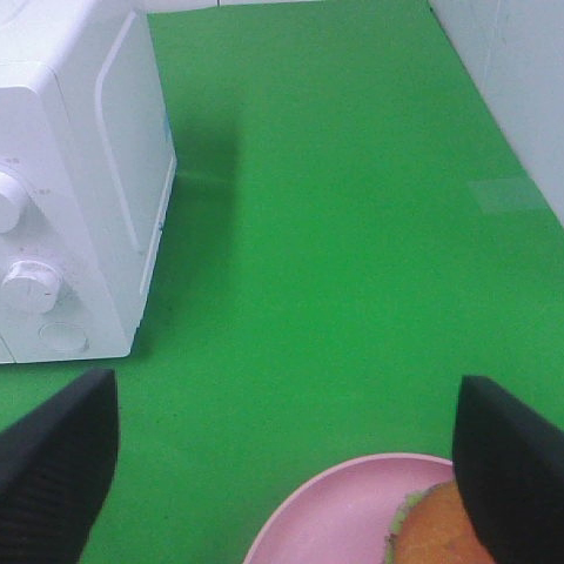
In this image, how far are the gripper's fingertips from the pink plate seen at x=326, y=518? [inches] about 11.3 inches
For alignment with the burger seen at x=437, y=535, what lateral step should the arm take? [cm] right: 7.3 centimetres
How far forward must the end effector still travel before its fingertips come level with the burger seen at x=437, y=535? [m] about 0.117 metres
